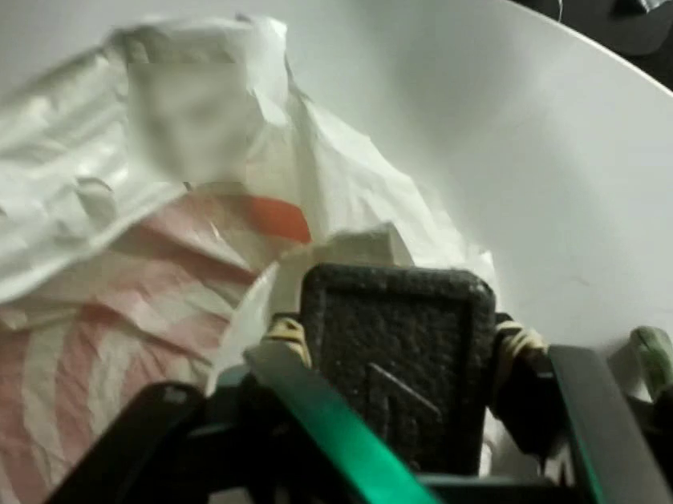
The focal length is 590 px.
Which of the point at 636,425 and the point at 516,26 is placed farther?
the point at 516,26

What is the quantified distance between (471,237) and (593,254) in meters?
0.070

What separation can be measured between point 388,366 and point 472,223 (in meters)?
0.225

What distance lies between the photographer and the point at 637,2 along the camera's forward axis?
0.472 m

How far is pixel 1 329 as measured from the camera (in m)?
0.345

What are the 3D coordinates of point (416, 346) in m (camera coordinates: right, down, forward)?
(0.019, 0.023, 0.145)

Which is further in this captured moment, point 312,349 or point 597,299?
point 597,299

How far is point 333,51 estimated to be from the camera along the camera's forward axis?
352mm

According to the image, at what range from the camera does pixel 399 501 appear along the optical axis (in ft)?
0.249

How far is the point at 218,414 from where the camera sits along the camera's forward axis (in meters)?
0.115

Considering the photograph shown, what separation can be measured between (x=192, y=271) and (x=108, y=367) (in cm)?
7.8

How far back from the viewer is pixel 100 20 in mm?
350

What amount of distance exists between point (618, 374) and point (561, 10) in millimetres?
271

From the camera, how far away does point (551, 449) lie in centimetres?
13.4

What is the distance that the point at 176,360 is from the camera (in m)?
0.346

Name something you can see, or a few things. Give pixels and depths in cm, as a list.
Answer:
- dark rectangular eraser [393, 309]: 14.6 cm

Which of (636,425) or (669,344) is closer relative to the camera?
(636,425)

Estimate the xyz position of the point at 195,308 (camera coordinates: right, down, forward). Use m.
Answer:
(-0.085, 0.034, 0.348)
